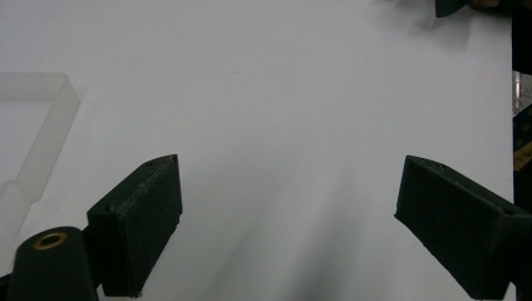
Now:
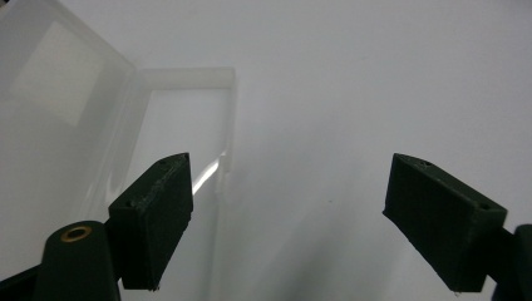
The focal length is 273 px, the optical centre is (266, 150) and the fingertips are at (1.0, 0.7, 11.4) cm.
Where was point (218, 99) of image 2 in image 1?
[35, 114]
